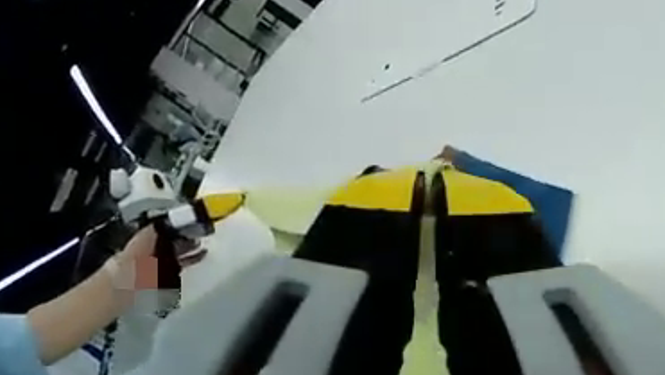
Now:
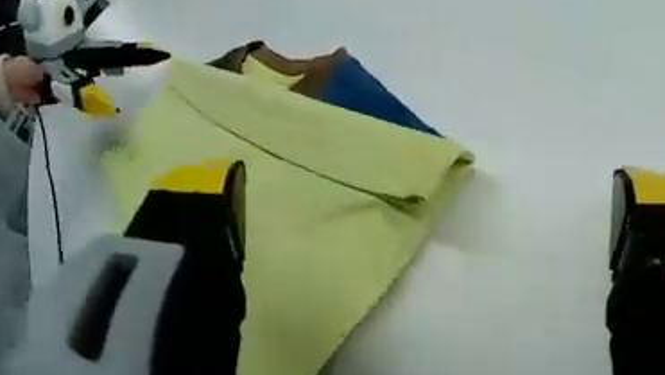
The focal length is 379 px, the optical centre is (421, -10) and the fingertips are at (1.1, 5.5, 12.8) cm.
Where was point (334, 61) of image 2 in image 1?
[445, 159]
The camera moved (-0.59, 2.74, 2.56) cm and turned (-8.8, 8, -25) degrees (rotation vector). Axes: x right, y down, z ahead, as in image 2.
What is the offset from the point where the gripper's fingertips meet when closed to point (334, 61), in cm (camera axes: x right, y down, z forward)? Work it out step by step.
Same point in image 1: (445, 159)
Lens distortion: too large to triangulate
Depth ~ 25.9 cm
Right of the camera ~ -6.2 cm
Down from the camera ~ 5.0 cm
From the fingertips = (right, down, depth) - fingertips = (-6.2, 5.0, 25.9) - (1.1, 5.5, 12.8) = (-7.3, -0.5, 13.1) cm
Between the fingers? no
